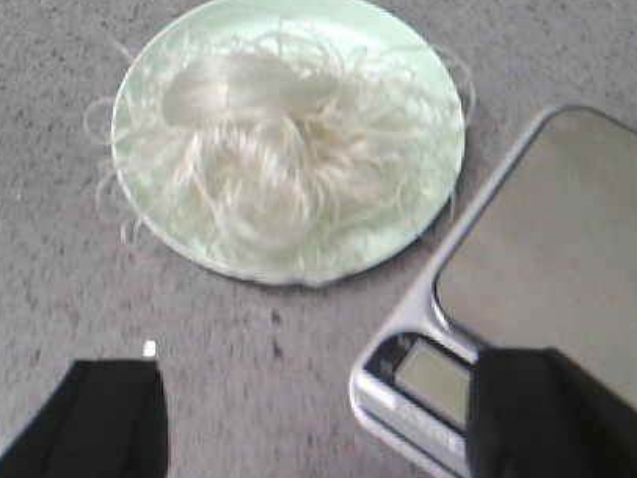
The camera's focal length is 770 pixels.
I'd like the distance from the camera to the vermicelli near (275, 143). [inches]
I'd say 13.2 inches.
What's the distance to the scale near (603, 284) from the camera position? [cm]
Roughly 35.4 centimetres from the viewpoint.
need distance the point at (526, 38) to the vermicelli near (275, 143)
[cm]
The distance is about 20.3 centimetres.
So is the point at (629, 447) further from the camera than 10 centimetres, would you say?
no
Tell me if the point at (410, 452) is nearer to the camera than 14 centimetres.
no
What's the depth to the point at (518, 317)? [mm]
About 347 millimetres.
